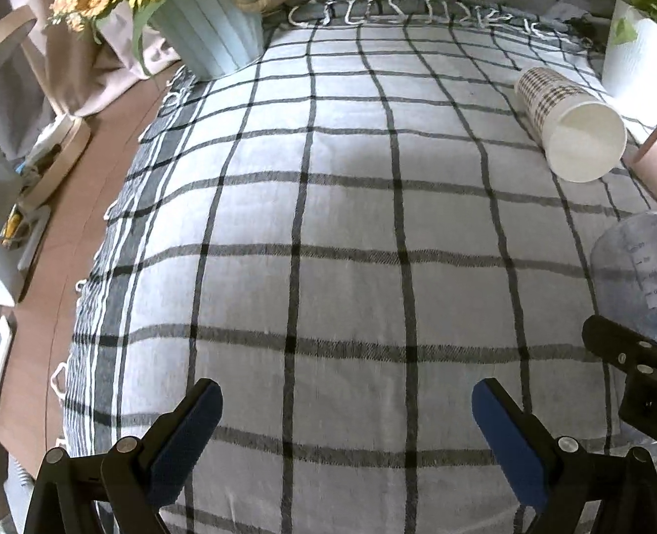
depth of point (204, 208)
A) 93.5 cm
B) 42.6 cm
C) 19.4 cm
C
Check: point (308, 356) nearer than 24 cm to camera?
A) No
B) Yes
B
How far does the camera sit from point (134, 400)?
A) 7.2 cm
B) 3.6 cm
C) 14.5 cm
C
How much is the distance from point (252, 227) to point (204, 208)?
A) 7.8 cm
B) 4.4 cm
B
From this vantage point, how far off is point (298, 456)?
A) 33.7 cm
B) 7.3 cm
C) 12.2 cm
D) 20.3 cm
C
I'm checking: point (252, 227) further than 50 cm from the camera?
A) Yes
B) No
B
